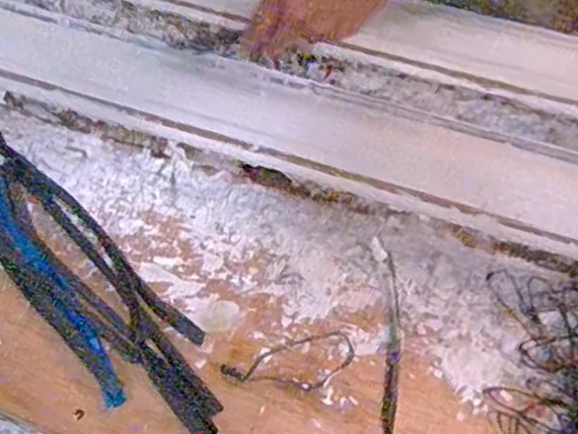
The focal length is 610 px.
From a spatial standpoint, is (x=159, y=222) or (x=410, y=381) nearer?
(x=410, y=381)

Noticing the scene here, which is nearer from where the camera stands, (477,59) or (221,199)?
(221,199)

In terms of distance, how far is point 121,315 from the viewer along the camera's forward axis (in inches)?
18.06

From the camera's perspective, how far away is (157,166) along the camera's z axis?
576mm

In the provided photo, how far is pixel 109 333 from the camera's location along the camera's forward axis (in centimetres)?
44.6

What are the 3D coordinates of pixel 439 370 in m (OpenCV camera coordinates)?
(0.113, 0.119, 0.480)

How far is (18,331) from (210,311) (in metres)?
0.149

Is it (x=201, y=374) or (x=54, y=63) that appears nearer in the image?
(x=201, y=374)

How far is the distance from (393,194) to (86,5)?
0.428m

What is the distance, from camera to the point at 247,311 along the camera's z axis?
486 millimetres

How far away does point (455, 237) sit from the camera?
22.38 inches

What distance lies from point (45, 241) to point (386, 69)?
0.392 metres

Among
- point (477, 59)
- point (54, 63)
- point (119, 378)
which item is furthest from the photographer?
point (477, 59)

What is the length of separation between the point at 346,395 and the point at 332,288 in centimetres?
9.8

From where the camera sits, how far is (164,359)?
0.440m

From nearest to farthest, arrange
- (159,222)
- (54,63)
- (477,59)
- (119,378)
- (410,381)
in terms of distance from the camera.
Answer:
(119,378)
(410,381)
(159,222)
(54,63)
(477,59)

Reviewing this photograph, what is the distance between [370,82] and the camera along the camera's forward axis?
68.0cm

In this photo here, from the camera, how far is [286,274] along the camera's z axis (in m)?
0.520

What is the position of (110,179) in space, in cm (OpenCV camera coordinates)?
(-16.8, -3.5, 55.9)

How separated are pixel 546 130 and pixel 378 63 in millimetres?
180

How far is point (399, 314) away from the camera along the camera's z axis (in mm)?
509

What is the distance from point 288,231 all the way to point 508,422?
22.9cm

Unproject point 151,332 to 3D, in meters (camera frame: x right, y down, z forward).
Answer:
(-0.106, 0.089, 0.454)
